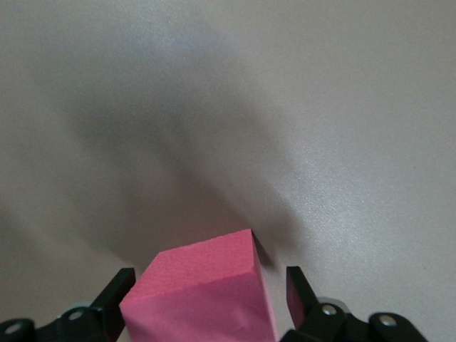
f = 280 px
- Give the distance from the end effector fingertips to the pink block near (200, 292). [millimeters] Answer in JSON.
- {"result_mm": 59}
